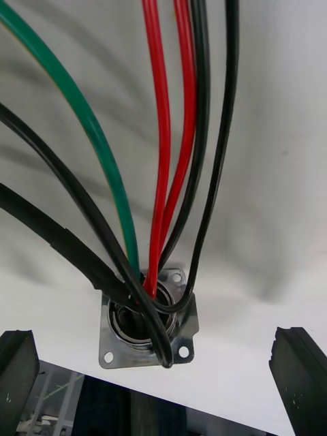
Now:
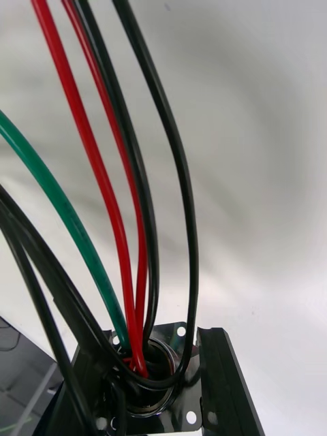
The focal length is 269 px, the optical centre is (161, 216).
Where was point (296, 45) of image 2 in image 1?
out of view
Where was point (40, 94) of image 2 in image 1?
out of view
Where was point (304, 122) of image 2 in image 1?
out of view
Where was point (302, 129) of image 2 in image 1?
out of view
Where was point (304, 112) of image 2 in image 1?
out of view
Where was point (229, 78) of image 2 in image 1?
out of view
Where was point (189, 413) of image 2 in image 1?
moved
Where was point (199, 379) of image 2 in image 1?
on the gripper
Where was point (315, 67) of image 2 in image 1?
out of view
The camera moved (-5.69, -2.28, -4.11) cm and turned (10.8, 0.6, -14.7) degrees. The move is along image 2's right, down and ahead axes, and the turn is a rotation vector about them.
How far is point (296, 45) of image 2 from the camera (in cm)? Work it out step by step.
Same point in image 1: out of view, so can't triangulate
Depth by eye ≈ 10.2 cm
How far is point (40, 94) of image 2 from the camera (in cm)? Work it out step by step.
Same point in image 1: out of view, so can't triangulate
Depth by eye ≈ 13.5 cm
